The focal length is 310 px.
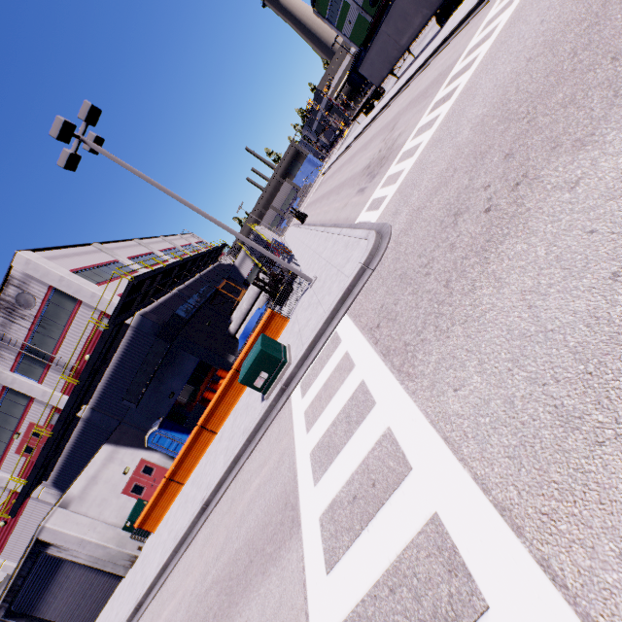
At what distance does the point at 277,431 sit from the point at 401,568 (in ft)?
18.4

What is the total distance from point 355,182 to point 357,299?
1368 cm

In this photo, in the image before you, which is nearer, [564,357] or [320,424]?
[564,357]

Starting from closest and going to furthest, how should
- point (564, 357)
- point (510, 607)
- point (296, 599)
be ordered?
point (510, 607)
point (564, 357)
point (296, 599)

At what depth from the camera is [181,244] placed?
45.6 m

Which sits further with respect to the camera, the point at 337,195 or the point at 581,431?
the point at 337,195

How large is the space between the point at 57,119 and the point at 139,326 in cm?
1350

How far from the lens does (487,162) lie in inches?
235

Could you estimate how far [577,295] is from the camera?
9.91 ft

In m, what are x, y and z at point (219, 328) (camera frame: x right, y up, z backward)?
(-7.87, -1.46, -26.64)

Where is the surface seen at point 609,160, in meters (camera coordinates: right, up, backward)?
(3.37, 1.69, -3.51)

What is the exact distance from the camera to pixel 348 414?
18.5 feet

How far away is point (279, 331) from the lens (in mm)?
13594

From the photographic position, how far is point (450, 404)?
3699 millimetres

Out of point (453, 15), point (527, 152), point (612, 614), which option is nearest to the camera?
point (612, 614)

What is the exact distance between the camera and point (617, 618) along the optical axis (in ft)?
5.92

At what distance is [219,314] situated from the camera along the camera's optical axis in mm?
29250

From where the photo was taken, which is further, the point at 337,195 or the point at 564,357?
the point at 337,195

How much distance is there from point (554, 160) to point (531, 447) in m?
3.94

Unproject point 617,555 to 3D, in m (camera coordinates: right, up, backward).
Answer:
(1.90, -1.52, -1.93)

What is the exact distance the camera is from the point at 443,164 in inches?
311

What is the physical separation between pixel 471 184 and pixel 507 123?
53.4 inches

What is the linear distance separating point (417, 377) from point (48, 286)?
23.9 m
